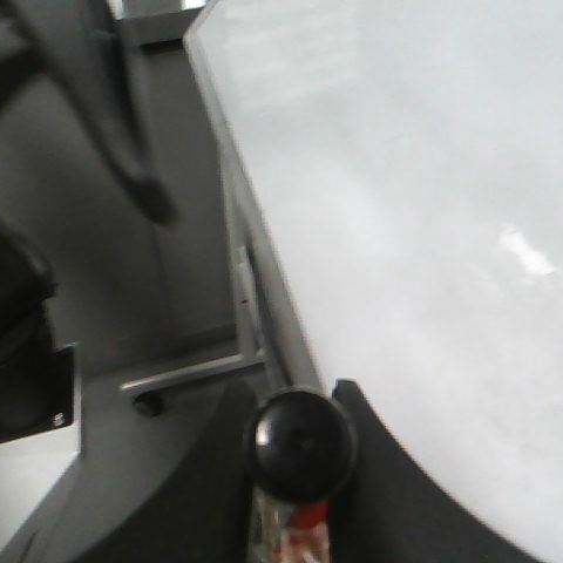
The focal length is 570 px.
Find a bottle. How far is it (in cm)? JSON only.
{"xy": [303, 440], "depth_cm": 7.4}
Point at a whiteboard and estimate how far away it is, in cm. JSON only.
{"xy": [479, 235], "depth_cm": 31.8}
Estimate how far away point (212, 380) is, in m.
1.358
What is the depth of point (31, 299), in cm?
38.9
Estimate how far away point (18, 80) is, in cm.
23.8
